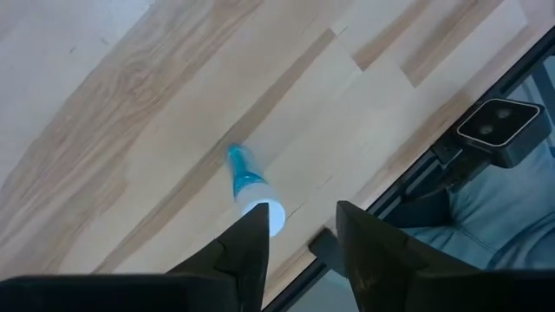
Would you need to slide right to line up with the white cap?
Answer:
no
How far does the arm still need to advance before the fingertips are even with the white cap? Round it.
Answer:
0.03 m
